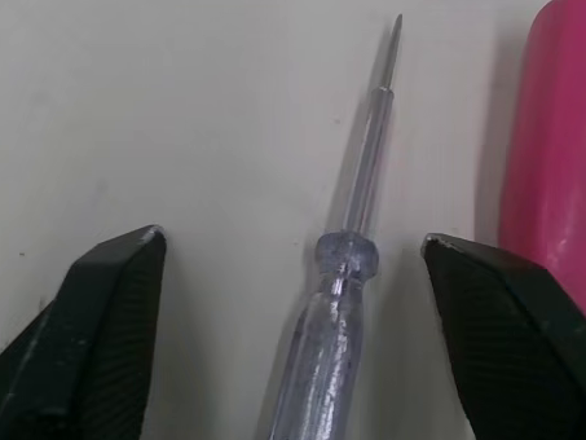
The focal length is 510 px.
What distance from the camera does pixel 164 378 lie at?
0.09 metres

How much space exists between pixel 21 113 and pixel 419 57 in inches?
3.79

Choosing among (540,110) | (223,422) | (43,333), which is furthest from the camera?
(540,110)

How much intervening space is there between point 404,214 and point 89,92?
77 millimetres

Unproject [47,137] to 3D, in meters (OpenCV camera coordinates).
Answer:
(-0.055, -0.018, 0.108)

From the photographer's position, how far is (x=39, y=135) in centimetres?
10.8

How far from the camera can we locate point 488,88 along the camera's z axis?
0.13 m

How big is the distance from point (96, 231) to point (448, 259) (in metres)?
0.07

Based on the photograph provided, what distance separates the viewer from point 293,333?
0.10 m

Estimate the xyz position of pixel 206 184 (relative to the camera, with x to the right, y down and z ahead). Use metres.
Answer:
(-0.019, -0.008, 0.109)

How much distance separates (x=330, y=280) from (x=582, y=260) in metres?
0.05

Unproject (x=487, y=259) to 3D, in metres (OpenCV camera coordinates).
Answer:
(0.031, 0.006, 0.082)

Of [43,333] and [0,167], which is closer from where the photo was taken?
[43,333]

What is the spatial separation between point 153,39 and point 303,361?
0.08 metres

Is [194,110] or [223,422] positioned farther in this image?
[194,110]

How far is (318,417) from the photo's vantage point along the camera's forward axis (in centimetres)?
9.0

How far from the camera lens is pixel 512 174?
11.2 centimetres

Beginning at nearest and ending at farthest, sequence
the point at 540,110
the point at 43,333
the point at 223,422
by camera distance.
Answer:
1. the point at 43,333
2. the point at 223,422
3. the point at 540,110

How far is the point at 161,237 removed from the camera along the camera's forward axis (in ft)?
0.33

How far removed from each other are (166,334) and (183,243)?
0.02m

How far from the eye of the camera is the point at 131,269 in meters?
0.08

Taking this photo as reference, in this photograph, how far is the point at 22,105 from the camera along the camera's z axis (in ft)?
0.36

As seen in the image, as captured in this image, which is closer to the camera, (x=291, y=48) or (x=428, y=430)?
(x=428, y=430)
